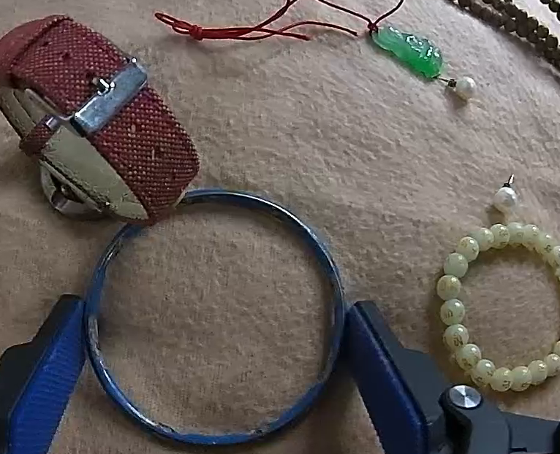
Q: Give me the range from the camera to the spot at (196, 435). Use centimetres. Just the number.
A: 10.4
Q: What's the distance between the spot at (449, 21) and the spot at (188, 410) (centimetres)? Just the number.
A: 18.5
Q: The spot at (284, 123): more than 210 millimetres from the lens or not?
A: no
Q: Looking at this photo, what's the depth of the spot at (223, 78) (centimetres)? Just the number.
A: 14.5
